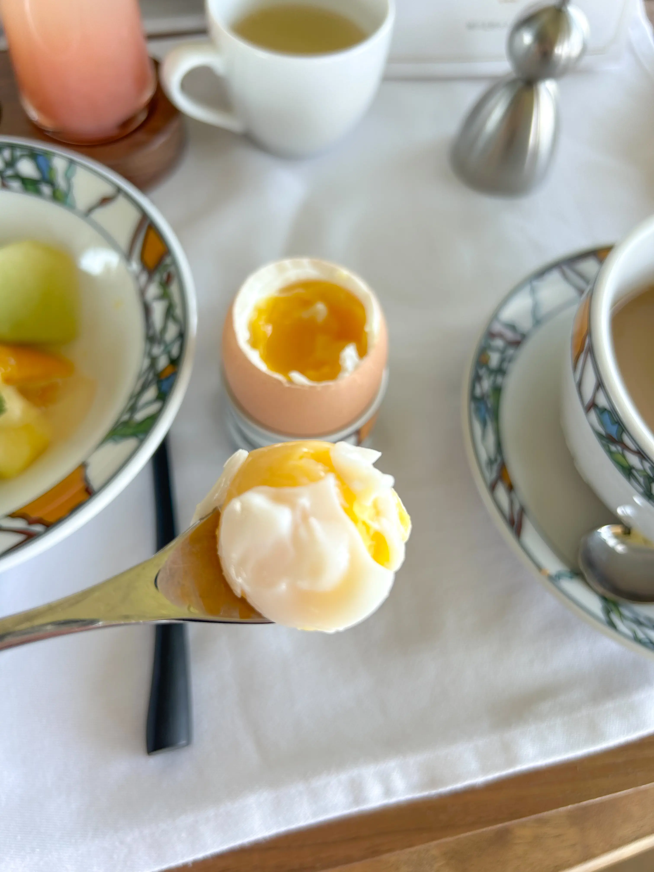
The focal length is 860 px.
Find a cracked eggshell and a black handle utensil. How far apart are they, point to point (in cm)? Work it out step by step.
Cracked eggshell: pixel (289, 395), depth: about 24.0 cm
Black handle utensil: pixel (167, 641), depth: about 24.2 cm
Difference in the image plane: about 7.7 cm
Depth difference = 24.2 - 24.0 = 0.2 cm
Distance = sqrt(difference in the image plane^2 + depth difference^2) = sqrt(7.7^2 + 0.2^2) = 7.7 cm
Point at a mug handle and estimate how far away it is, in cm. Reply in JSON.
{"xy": [181, 98], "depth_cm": 31.0}
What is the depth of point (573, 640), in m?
0.252
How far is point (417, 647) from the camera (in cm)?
25.0
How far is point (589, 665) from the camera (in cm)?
24.9
